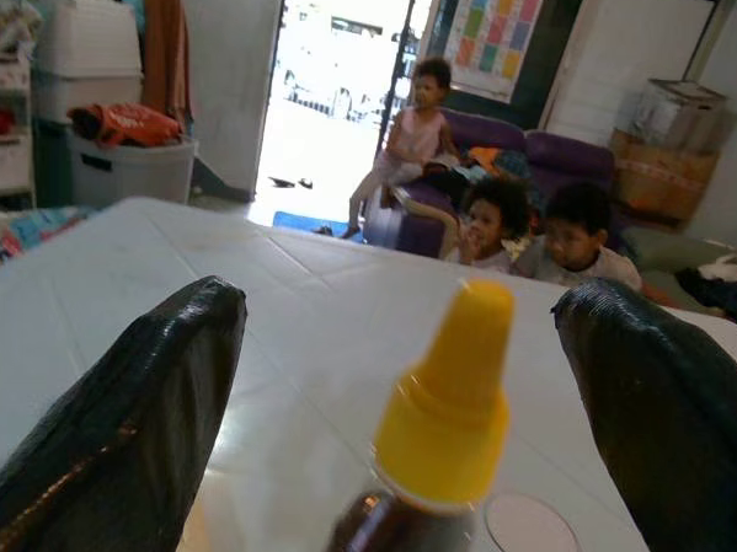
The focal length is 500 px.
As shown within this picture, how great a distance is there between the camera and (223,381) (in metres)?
0.09

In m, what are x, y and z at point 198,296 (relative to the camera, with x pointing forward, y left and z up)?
(0.084, 0.029, -0.003)

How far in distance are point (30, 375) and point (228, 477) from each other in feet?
0.43

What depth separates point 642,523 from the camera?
0.08 meters

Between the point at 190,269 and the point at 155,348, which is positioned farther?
the point at 190,269

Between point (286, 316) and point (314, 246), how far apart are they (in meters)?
0.17

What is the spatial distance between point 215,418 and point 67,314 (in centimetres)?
31.3

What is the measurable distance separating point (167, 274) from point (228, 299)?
1.223ft

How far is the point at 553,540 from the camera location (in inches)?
10.02

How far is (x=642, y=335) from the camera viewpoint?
7.5 cm

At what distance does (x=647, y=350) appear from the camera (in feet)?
0.24

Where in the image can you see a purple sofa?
(573, 161)

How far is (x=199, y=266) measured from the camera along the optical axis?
1.509ft

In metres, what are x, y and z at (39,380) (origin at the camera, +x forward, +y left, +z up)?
(0.279, 0.185, -0.059)

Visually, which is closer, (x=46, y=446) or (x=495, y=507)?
(x=46, y=446)

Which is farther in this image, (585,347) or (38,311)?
(38,311)

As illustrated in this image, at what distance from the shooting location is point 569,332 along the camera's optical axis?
0.321 ft

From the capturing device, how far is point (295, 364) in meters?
0.36

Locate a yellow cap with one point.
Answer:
(442, 419)
